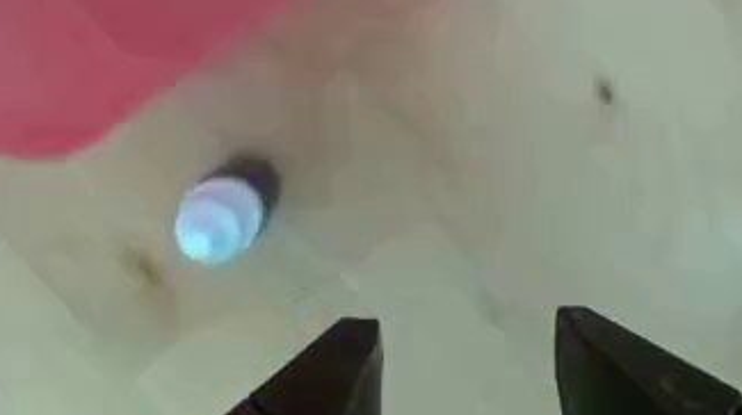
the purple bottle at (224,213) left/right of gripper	left
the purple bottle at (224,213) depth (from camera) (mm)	160
